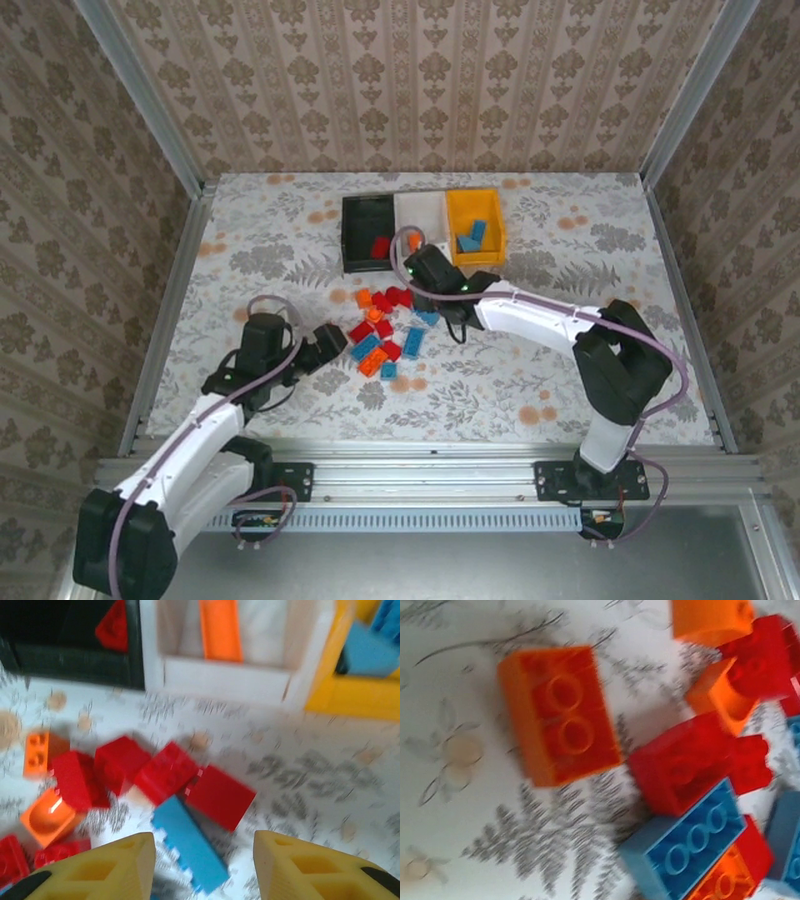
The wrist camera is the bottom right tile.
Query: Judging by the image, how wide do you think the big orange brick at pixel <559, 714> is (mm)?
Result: 36 millimeters wide.
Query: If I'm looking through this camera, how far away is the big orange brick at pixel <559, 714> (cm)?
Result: Roughly 13.9 centimeters from the viewpoint.
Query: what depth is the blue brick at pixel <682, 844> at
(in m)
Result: I'd estimate 0.178 meters.
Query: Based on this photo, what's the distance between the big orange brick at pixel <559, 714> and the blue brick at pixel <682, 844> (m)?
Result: About 0.082 meters apart.
